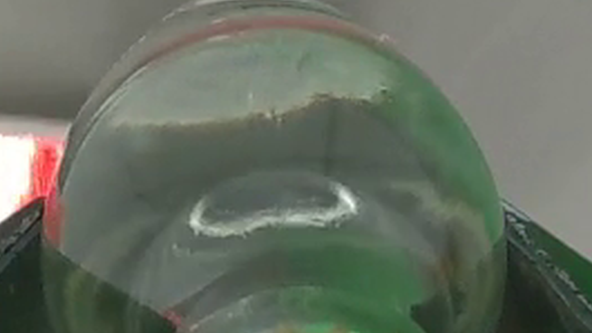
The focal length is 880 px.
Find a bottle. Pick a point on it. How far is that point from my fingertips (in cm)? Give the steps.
Where the fingertips would meet: pixel (269, 219), depth ≈ 14.9 cm
Bottle: pixel (275, 226), depth ≈ 9.5 cm
Forward = object depth - fingertip depth = 9.5 - 14.9 = -5.4 cm
Right of the fingertips ≈ 0.0 cm
Down from the fingertips ≈ -0.6 cm
Straight-line distance = √(forward² + right² + down²) = √((-5.4)² + 0.0² + (-0.6)²) = 5.4 cm
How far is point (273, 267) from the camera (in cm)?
9.0
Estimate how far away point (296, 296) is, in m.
0.079
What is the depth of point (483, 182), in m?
0.113
